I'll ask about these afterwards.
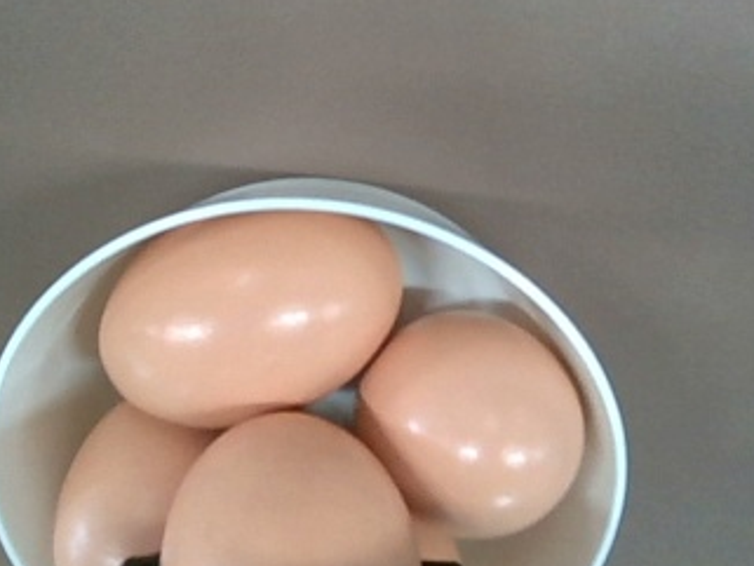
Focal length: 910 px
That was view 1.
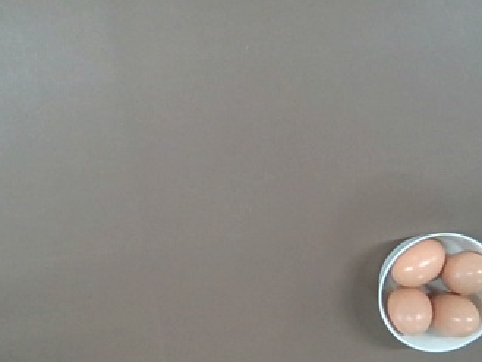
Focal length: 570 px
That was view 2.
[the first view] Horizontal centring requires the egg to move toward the right.
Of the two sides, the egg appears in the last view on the right.
